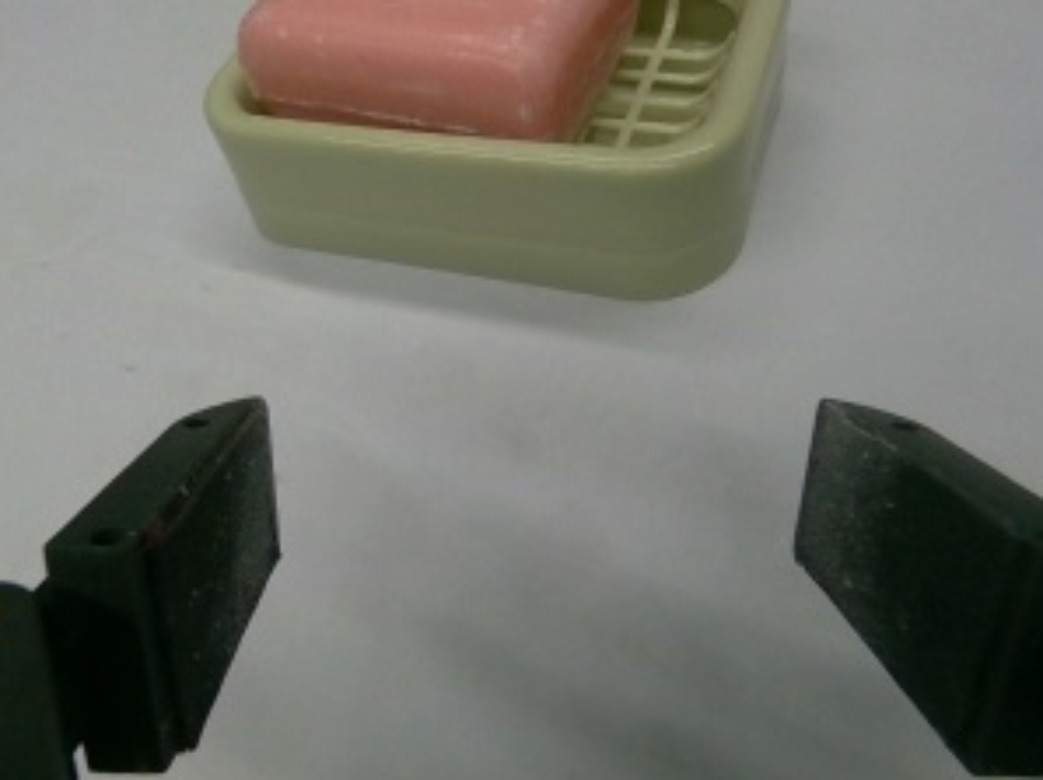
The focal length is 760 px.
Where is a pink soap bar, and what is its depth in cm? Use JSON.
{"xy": [488, 68], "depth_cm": 14.3}
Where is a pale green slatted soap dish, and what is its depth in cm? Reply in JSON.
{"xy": [607, 215], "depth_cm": 14.5}
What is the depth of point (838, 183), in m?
0.167
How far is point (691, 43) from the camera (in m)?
0.180
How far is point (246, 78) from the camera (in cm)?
17.0
